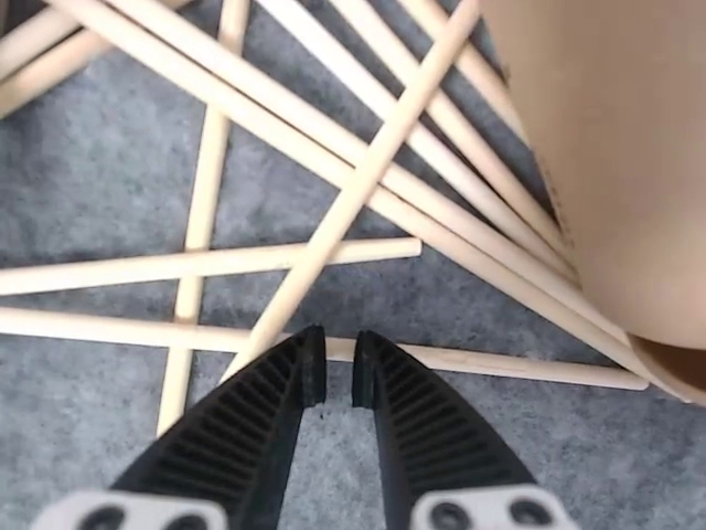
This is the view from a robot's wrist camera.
What's the range from the camera to the cup @ (x=596, y=145)?

The cup @ (x=596, y=145) lies at roughly 8.3 centimeters from the camera.

What's the range from the camera to the point at (x=432, y=24)?

The point at (x=432, y=24) lies at roughly 11.7 centimeters from the camera.

What's the range from the camera to the point at (x=553, y=126)?

The point at (x=553, y=126) lies at roughly 9.0 centimeters from the camera.

What's the range from the camera to the point at (x=150, y=497)?

The point at (x=150, y=497) lies at roughly 7.3 centimeters from the camera.

What's the range from the camera to the point at (x=303, y=360)?

The point at (x=303, y=360) lies at roughly 10.8 centimeters from the camera.

What's the range from the camera to the point at (x=146, y=485)?

The point at (x=146, y=485) lies at roughly 7.7 centimeters from the camera.

